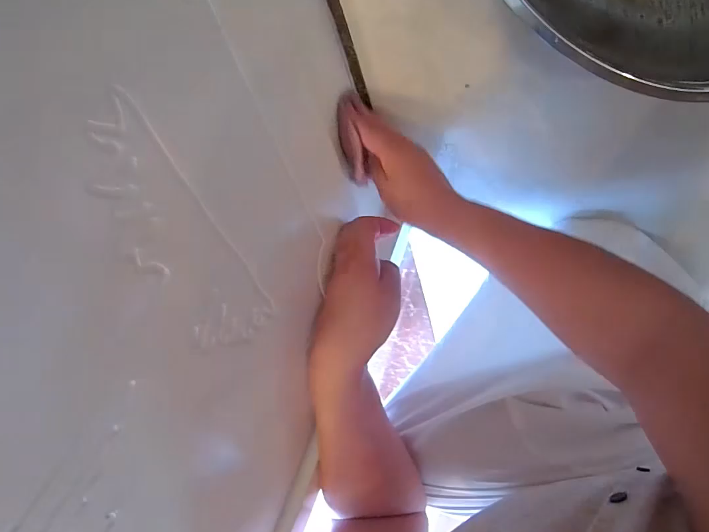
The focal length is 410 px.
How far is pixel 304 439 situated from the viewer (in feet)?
1.129

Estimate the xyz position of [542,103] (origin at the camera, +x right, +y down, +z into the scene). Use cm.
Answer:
(18.1, -15.7, 34.3)

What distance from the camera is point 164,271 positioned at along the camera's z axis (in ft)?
0.644

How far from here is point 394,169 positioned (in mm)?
356

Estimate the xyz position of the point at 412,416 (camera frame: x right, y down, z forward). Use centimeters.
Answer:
(5.7, 15.3, 39.2)

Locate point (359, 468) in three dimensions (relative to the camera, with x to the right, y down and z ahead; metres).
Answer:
(0.003, 0.174, 0.321)

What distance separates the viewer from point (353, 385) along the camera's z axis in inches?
12.37

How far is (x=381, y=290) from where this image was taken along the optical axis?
316 mm

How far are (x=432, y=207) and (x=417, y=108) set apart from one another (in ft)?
0.394

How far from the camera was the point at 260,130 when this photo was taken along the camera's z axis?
0.831 ft

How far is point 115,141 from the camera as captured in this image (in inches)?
6.14

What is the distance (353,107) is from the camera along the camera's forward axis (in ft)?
1.248

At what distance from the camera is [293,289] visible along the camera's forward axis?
31.1 centimetres
